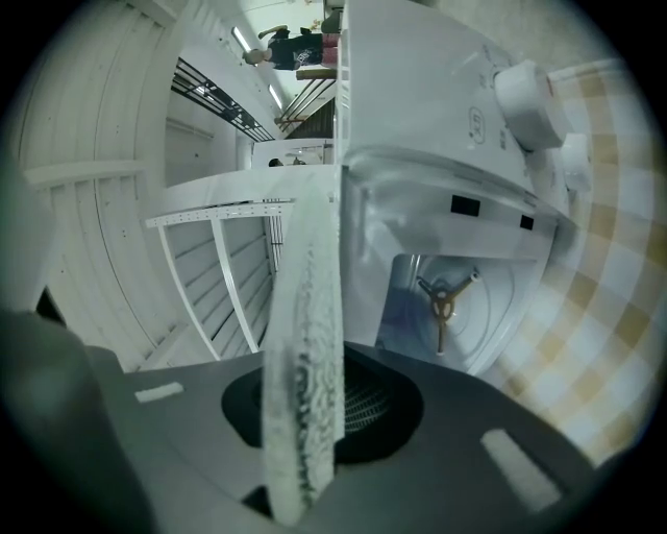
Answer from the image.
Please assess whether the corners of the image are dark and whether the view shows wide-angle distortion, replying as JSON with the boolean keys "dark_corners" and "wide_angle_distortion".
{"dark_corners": true, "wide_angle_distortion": true}

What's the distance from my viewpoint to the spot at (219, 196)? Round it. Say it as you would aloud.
ninety-four centimetres

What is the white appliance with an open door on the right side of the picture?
It appears to be a microwave oven.

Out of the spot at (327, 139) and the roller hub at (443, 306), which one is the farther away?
the spot at (327, 139)

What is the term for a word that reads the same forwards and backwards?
A palindrome

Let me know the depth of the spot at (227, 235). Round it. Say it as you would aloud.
seventy-two centimetres

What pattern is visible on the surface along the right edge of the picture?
The surface has a checked pattern in white and yellowish tan.

